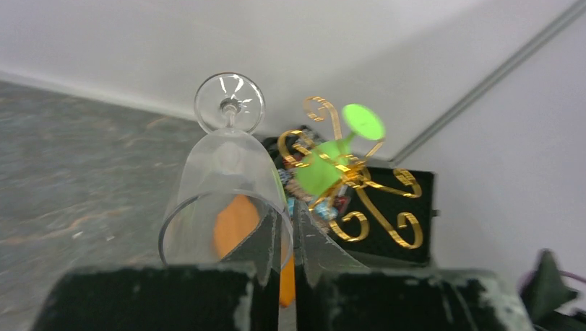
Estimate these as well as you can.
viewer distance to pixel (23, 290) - 439 millimetres
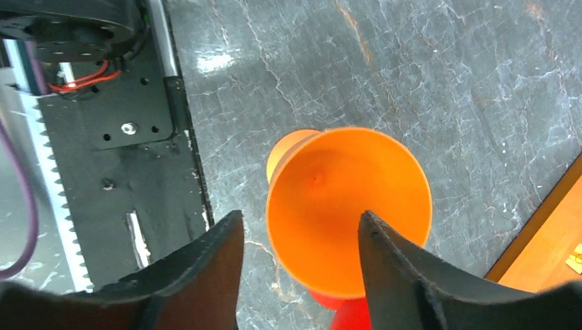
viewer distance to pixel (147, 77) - 306 millimetres
